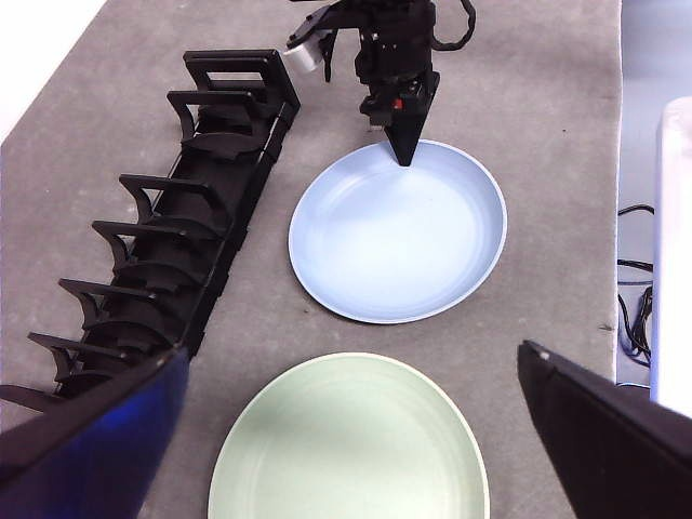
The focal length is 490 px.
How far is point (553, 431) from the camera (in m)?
0.112
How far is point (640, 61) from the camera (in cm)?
143.7
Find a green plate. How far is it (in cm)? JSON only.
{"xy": [346, 444], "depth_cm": 38.0}
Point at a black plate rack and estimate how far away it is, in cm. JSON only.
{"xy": [184, 215], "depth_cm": 51.3}
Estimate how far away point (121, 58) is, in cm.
72.4
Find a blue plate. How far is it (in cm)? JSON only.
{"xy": [395, 231], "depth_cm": 46.5}
